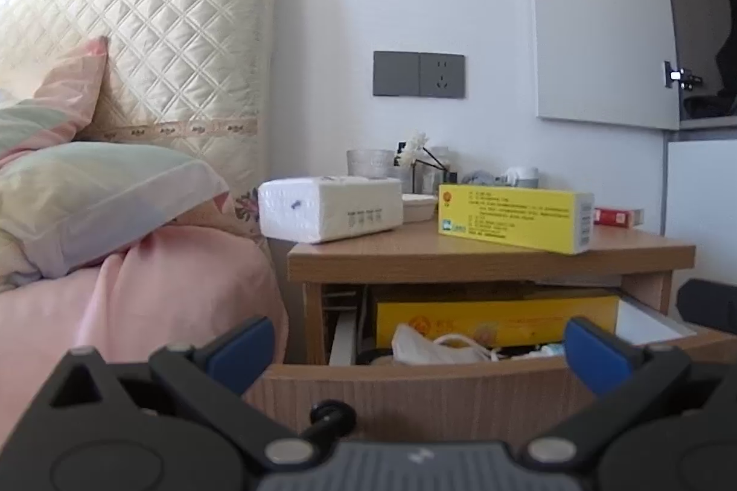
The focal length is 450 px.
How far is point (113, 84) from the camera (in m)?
0.592
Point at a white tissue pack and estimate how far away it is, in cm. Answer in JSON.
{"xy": [331, 209], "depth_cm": 40.9}
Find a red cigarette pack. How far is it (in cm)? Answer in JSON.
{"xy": [618, 215], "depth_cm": 54.9}
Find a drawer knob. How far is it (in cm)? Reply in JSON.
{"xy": [331, 414], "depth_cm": 19.7}
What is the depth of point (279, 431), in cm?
6.4
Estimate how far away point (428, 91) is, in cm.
81.9
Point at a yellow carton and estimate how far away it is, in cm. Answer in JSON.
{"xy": [515, 217], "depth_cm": 40.8}
